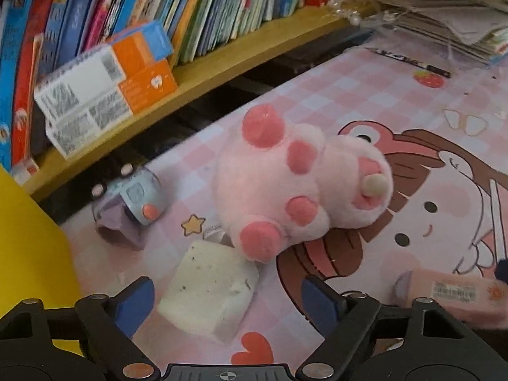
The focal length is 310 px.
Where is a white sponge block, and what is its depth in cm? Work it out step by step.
Location: (206, 299)
Edges: (176, 272), (246, 310)
Apparent size = √((246 - 176)² + (310 - 272)²) = 80 px
Physical size ≈ 4.6 cm
Depth = focal length × physical size / apparent size = 310 × 4.6 / 80 = 17.8 cm
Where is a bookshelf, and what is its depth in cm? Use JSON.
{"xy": [277, 37], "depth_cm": 34.6}
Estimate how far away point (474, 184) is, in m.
0.18
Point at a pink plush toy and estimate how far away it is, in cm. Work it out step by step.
Location: (286, 183)
Edges: (273, 108), (320, 236)
Apparent size = √((320 - 273)² + (236 - 108)²) = 136 px
Physical size ≈ 7.4 cm
Depth = focal length × physical size / apparent size = 310 × 7.4 / 136 = 16.9 cm
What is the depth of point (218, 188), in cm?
17.6
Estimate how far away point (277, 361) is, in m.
0.16
